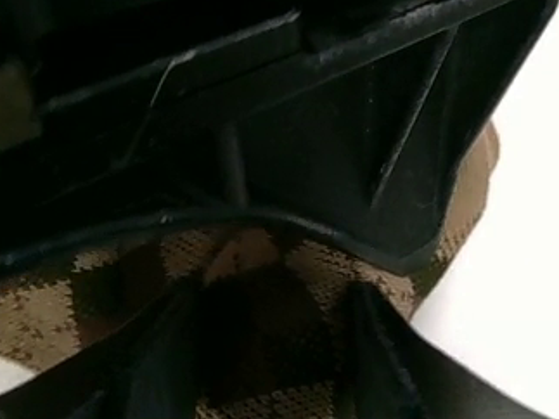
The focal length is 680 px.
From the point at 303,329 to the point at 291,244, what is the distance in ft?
0.061

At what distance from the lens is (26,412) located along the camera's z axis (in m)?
0.077

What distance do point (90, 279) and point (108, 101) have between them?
3.52 inches

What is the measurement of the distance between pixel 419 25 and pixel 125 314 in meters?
0.095

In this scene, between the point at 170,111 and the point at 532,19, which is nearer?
the point at 170,111

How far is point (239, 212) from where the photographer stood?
98mm

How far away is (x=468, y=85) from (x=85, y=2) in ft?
0.253

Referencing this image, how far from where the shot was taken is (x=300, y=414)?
0.144 meters

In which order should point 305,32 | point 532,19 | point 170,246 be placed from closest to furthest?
point 305,32, point 532,19, point 170,246

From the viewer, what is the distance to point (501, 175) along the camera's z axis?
0.695 ft

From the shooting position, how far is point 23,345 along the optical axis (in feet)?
0.495

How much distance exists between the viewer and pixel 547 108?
0.726 feet

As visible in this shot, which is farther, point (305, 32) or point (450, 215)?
point (450, 215)

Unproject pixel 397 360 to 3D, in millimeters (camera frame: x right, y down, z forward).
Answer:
(17, 22, 96)

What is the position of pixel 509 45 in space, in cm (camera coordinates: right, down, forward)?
(3.9, -2.8, 11.4)

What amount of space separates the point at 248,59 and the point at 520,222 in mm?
158

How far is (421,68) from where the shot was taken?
0.353 feet

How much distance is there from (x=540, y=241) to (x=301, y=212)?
128 millimetres

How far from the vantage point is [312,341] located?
0.145m

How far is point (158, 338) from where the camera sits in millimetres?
107

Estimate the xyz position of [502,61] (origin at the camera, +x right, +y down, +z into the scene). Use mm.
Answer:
(39, -26, 116)

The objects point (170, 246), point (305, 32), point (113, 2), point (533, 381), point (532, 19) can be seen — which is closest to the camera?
point (113, 2)

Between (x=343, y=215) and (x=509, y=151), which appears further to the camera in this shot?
(x=509, y=151)
